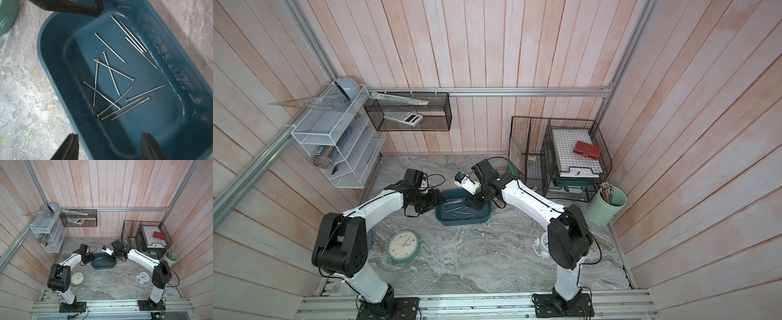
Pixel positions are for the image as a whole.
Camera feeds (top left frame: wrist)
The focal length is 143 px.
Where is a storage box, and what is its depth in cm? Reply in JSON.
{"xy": [158, 126], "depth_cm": 22.6}
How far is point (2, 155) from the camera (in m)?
0.233
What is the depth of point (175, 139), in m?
0.214
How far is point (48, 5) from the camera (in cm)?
12.8
